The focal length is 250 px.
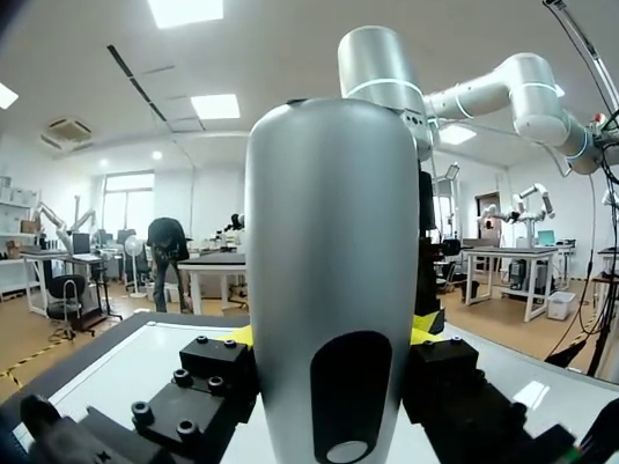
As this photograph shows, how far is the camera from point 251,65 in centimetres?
199.4

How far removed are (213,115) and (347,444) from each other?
3.584 m

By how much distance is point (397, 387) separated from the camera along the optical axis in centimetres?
7.4

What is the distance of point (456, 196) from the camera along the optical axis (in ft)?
14.814

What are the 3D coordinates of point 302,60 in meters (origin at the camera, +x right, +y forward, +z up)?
(-0.108, 1.965, 1.667)

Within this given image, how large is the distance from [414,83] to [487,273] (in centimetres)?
539.3

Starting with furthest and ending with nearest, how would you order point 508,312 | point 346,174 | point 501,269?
point 501,269 → point 508,312 → point 346,174

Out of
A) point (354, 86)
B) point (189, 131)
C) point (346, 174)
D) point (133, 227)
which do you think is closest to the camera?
point (346, 174)

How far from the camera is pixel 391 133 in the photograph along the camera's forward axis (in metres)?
0.067

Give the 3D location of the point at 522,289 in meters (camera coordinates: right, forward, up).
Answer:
(2.992, 2.418, -0.825)

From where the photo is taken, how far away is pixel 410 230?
7.2 centimetres

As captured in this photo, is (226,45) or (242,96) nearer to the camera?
(226,45)

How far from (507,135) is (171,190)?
6600 mm

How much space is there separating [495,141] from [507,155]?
950mm

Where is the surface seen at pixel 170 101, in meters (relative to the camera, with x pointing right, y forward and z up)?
(-1.787, 2.400, 1.631)

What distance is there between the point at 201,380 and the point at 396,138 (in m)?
0.102

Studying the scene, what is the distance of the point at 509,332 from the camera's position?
5.177 ft

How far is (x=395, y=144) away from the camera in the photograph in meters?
0.068

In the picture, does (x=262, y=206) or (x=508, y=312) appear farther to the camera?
(x=508, y=312)

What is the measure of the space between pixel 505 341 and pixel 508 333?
0.211 metres

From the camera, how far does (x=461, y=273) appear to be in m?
3.512

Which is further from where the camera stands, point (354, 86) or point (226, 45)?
point (226, 45)

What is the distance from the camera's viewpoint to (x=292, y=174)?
0.217 ft
